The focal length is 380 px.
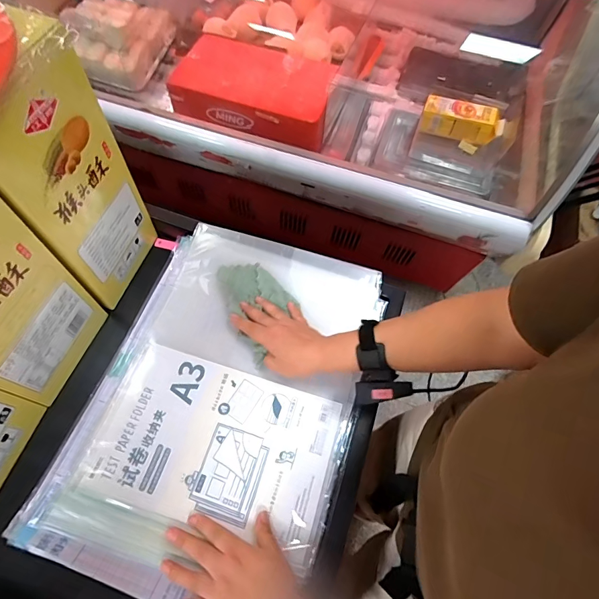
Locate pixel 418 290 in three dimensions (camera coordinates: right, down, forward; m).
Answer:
(0.506, -0.040, 1.606)

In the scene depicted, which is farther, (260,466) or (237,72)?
(237,72)

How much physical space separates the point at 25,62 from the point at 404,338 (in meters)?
0.47

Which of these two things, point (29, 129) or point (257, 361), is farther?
point (257, 361)

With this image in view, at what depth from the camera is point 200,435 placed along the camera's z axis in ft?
1.69

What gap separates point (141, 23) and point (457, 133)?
98.4cm

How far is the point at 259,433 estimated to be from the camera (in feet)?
1.72

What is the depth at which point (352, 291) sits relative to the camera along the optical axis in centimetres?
61.9

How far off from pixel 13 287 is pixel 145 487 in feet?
0.94

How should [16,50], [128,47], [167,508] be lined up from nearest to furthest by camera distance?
[16,50] < [167,508] < [128,47]

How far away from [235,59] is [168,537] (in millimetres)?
1106

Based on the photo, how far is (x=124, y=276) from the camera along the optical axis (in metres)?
0.61

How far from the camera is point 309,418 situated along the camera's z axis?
53.4 cm

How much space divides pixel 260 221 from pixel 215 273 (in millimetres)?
988

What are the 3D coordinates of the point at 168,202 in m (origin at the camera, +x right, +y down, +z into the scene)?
(-0.511, -0.380, 1.478)

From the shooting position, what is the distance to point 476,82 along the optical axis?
3.417 feet

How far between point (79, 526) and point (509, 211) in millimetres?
1046

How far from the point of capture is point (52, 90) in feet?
1.26

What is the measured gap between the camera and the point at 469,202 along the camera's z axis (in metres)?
0.95

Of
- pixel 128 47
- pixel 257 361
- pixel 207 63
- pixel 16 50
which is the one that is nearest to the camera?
pixel 16 50

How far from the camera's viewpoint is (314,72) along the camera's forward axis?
1.03 meters

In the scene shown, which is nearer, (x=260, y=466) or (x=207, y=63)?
(x=260, y=466)

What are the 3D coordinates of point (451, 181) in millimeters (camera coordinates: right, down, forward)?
(428, -332, 1067)
